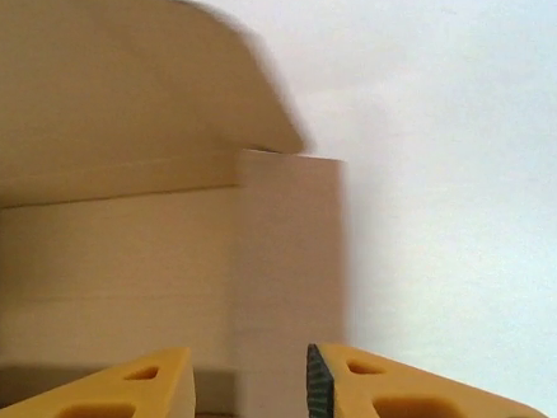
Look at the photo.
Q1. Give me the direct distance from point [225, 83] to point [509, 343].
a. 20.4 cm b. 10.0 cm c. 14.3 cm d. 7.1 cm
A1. c.

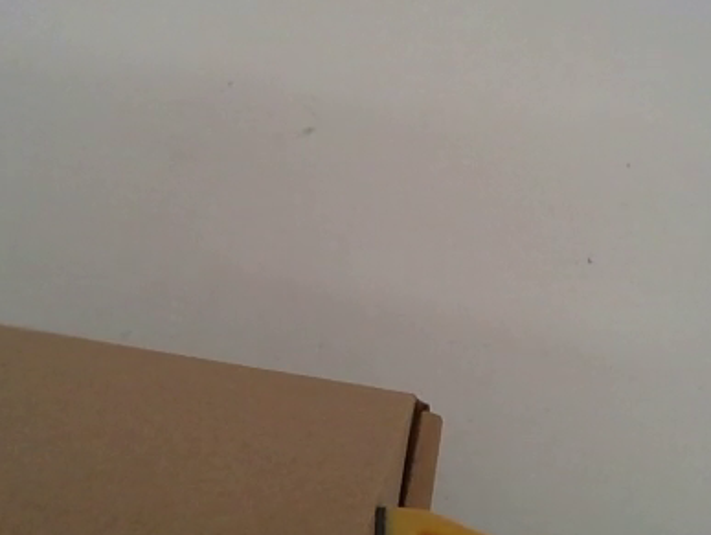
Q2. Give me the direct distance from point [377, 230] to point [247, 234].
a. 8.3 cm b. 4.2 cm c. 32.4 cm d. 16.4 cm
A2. b.

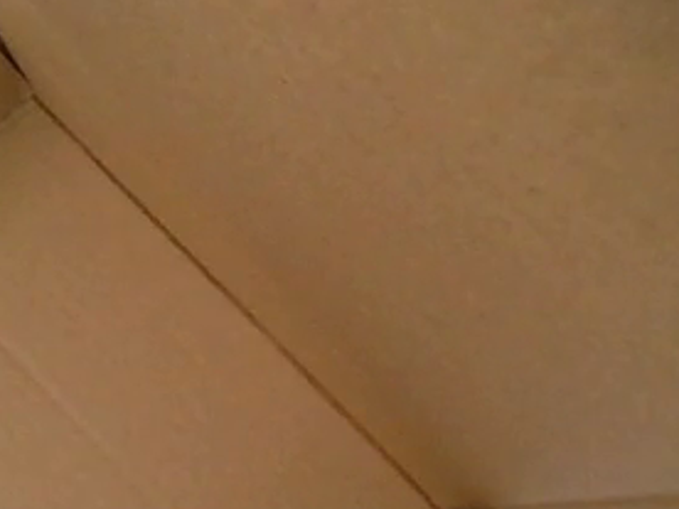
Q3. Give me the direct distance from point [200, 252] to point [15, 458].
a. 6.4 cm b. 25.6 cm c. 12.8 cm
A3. a.

